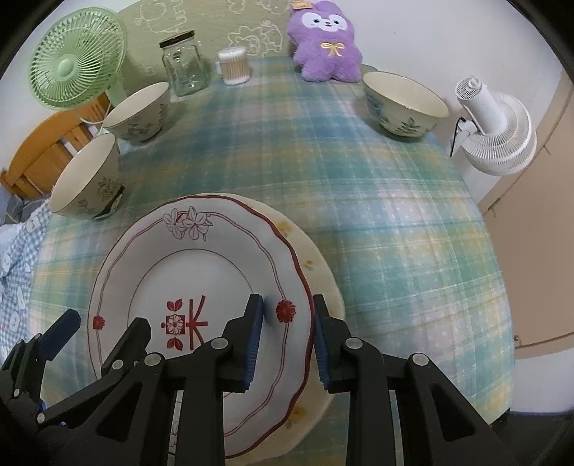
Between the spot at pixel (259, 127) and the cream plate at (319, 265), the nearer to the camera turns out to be the cream plate at (319, 265).
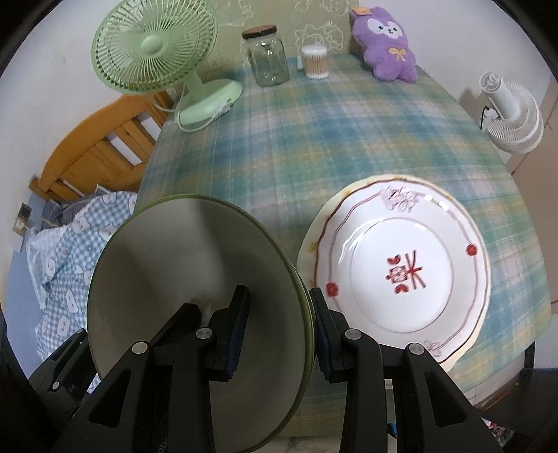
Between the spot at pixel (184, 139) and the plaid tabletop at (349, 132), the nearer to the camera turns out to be the plaid tabletop at (349, 132).
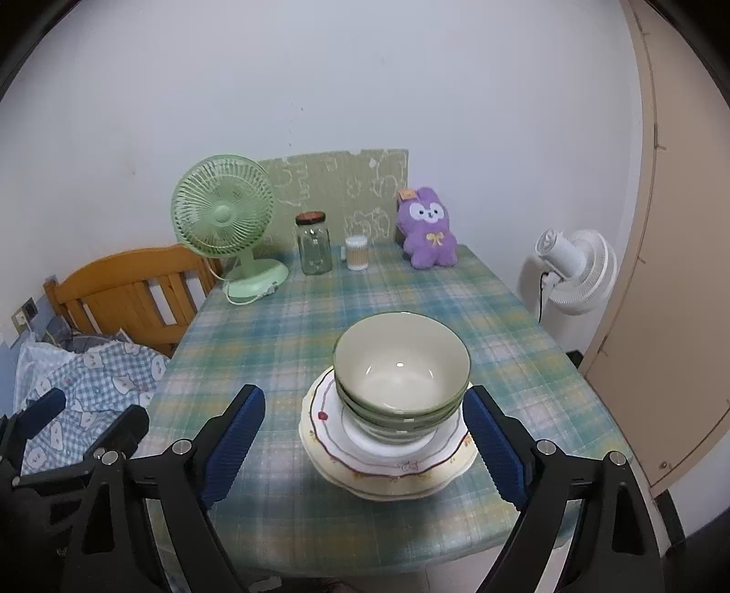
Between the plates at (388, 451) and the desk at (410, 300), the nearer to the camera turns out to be the plates.
